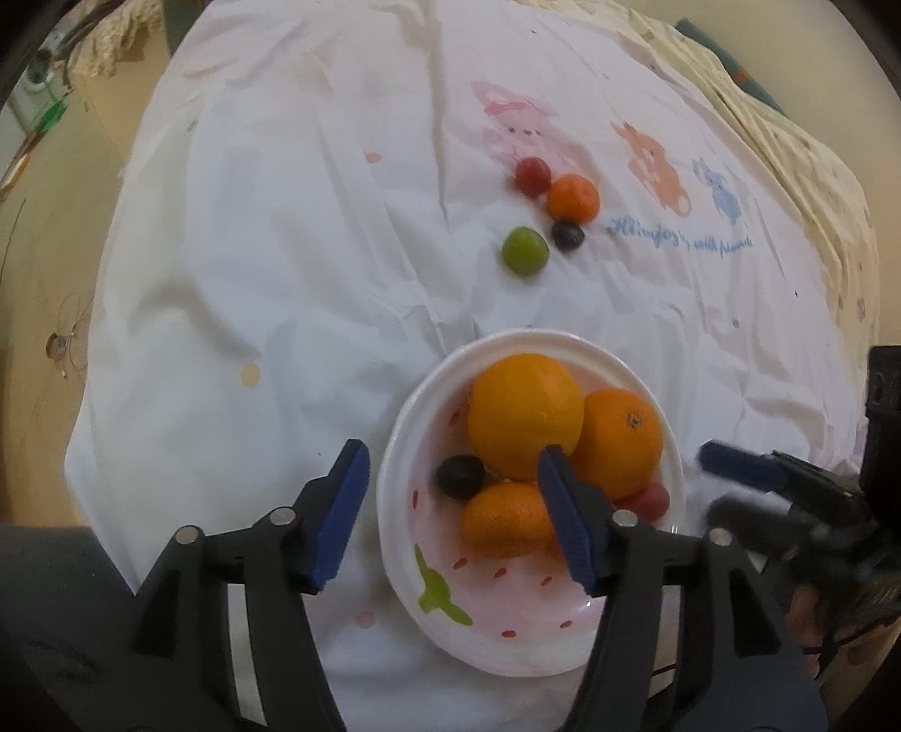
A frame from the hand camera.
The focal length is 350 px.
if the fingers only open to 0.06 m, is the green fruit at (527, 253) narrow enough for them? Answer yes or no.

yes

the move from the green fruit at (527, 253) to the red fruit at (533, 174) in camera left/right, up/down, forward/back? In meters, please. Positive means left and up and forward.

(-0.015, 0.077, 0.027)

